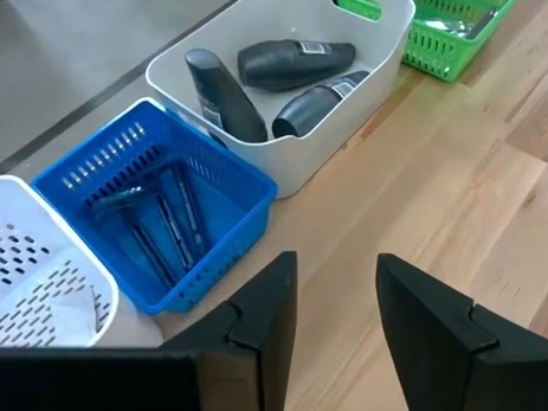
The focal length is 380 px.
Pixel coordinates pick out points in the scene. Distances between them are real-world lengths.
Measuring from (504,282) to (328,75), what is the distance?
23.6cm

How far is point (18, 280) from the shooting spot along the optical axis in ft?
0.999

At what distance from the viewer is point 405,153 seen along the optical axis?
32.3 cm

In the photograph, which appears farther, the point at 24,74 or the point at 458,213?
the point at 24,74

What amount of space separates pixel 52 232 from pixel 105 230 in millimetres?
37

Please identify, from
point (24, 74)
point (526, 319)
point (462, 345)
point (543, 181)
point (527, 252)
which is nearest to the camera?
point (462, 345)

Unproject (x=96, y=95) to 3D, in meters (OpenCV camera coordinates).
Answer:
(-0.797, -0.497, 1.791)

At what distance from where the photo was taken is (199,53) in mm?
248

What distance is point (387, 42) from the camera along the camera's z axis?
0.340m

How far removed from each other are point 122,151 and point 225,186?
92 mm

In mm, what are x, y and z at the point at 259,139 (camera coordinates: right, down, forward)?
(-10, -50, 295)

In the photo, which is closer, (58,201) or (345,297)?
(345,297)

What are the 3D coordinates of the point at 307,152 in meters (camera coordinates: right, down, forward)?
(0.025, -0.039, 0.284)

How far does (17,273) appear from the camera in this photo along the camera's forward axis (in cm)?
30.2

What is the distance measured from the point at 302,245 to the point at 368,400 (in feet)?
0.379

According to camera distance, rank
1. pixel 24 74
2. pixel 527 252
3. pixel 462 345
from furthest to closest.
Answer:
1. pixel 24 74
2. pixel 527 252
3. pixel 462 345

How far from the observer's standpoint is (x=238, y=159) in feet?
0.885

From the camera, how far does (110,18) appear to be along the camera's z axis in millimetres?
2144

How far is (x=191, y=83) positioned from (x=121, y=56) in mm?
1838

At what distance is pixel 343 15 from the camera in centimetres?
36.3

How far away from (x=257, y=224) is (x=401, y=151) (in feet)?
0.479

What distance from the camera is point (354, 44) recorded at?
37.1 cm
